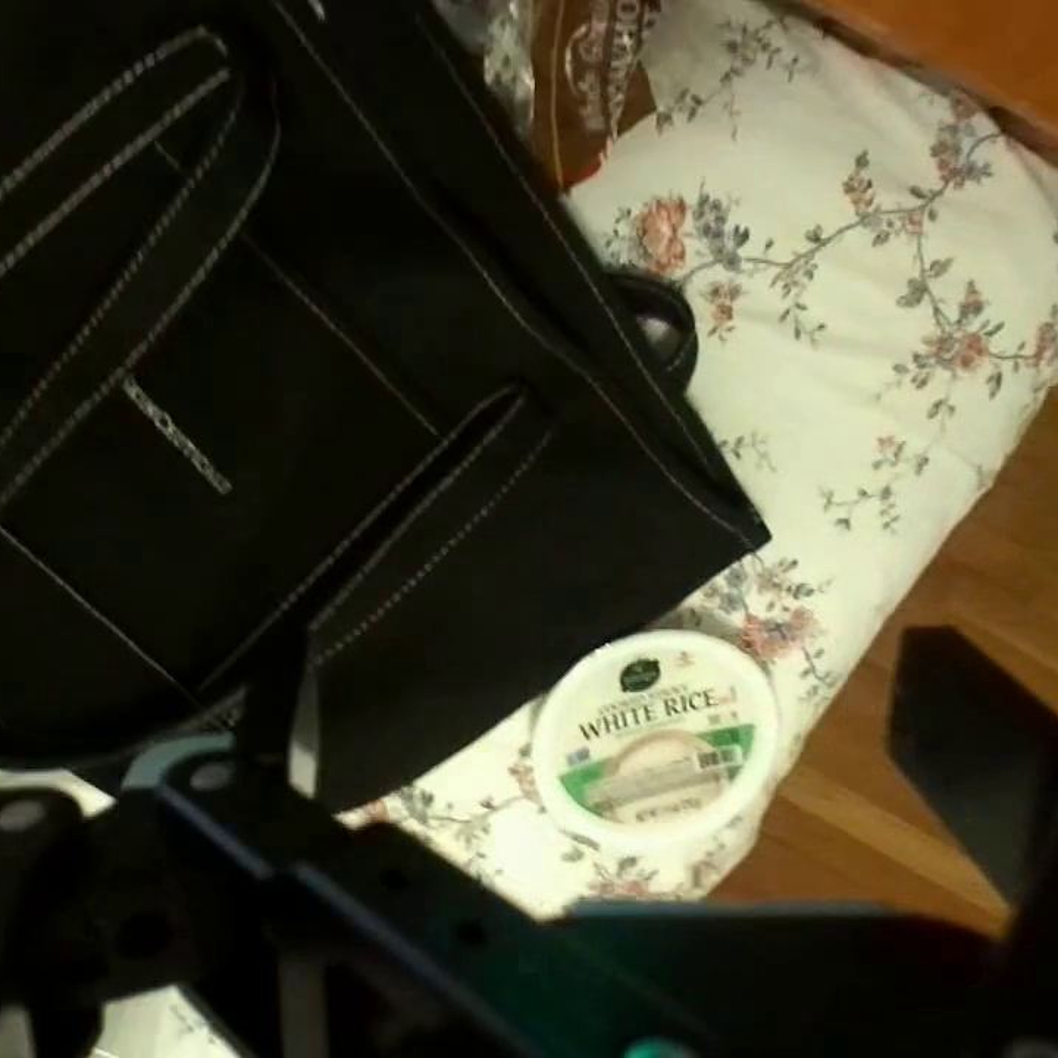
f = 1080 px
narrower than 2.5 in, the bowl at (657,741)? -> Nope.
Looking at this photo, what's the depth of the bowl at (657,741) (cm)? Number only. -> 59.6
